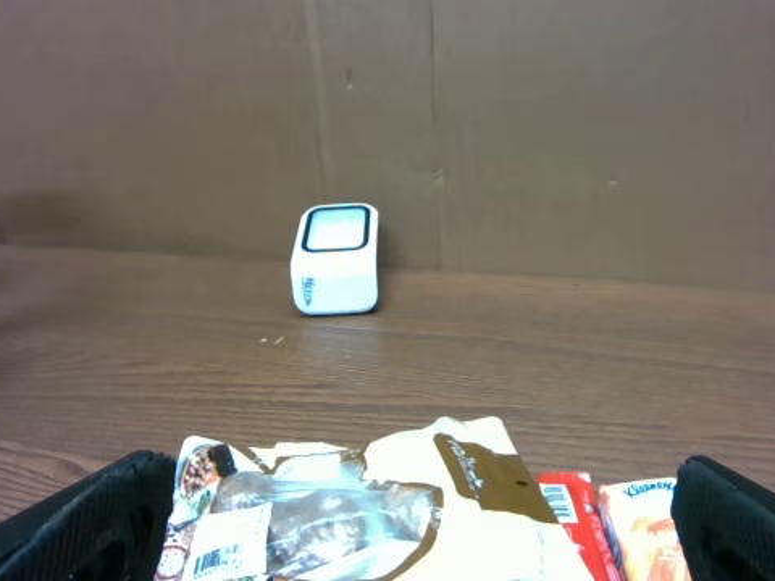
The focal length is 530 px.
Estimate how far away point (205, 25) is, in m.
0.61
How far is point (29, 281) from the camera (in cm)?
69.4
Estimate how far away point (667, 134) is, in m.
0.53
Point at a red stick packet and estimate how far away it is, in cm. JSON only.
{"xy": [567, 489], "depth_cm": 31.8}
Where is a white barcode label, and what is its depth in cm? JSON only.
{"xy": [230, 538], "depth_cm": 26.0}
